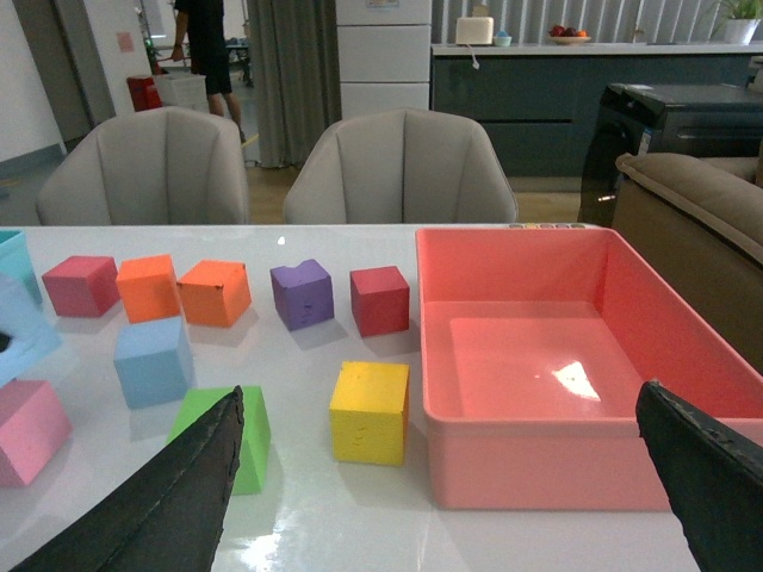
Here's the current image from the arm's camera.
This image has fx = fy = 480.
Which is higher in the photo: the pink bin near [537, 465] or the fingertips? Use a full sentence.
In the photo, the fingertips appear higher than the pink bin near [537, 465].
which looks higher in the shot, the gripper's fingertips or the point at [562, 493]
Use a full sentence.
In the shot, the gripper's fingertips appear higher than the point at [562, 493].
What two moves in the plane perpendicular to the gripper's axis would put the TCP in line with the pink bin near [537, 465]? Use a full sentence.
In the end effector's frame, pointing the fingers straight at the pink bin near [537, 465] calls for a shift of 0.099 m right and 0.198 m down.
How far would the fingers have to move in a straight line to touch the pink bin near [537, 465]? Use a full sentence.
From the fingertips, the distance to the pink bin near [537, 465] comes to 0.265 m.
